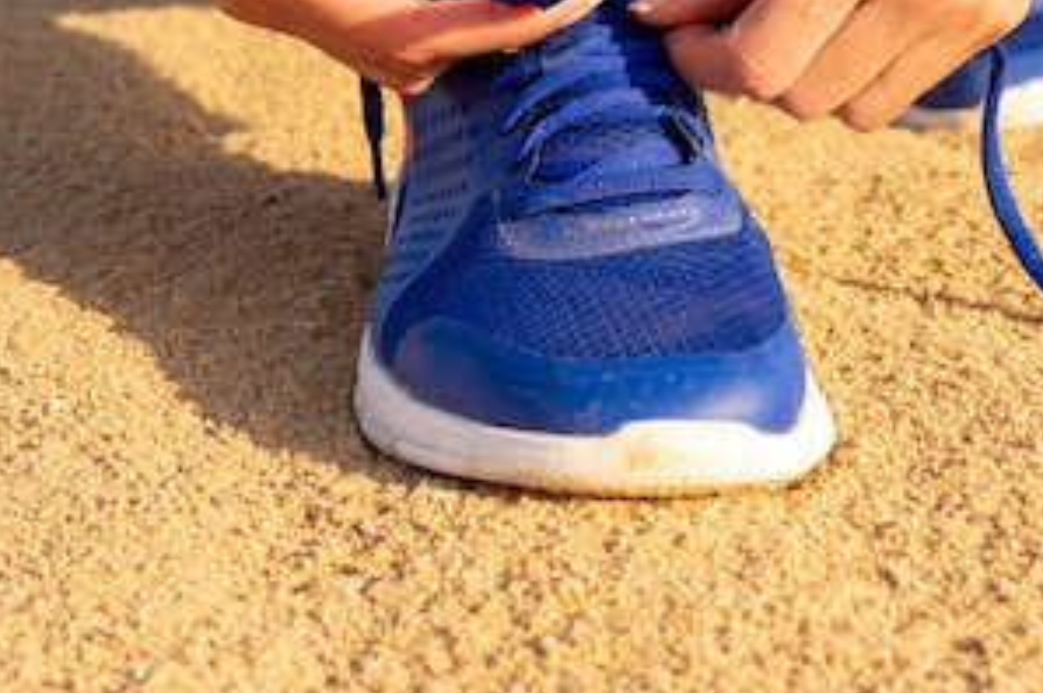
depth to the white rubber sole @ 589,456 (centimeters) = 58.2
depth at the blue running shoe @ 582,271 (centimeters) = 61.3
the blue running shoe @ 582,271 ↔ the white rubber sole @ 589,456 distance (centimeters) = 4.7
